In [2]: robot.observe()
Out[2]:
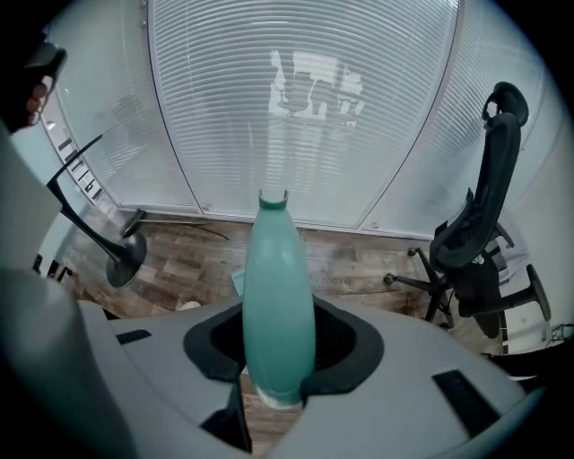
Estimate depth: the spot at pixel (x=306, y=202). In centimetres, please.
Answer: It's 73.2 centimetres away.
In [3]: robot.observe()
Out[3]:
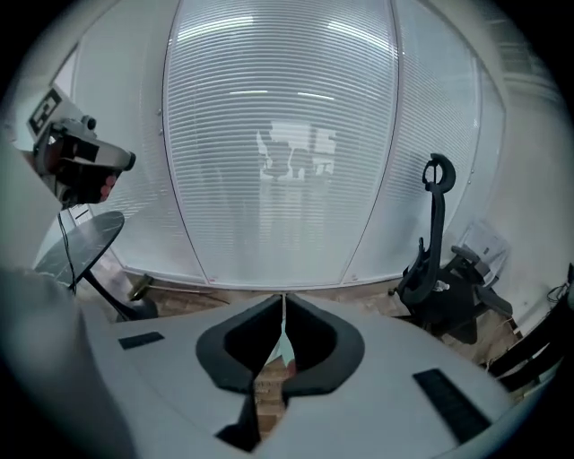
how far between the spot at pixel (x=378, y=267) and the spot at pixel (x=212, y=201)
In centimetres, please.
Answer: They're about 129.8 centimetres apart.
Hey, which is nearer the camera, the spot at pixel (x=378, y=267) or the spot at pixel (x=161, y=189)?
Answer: The spot at pixel (x=161, y=189), I think.
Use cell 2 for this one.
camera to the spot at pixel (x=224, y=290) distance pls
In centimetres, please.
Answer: Approximately 62.8 centimetres.
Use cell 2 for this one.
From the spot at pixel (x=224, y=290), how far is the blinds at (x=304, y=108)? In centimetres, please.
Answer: Looks like 87.3 centimetres.
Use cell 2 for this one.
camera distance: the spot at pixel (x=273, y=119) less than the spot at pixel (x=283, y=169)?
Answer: Yep
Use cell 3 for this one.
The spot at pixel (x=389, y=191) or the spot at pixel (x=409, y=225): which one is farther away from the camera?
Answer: It's the spot at pixel (x=409, y=225).
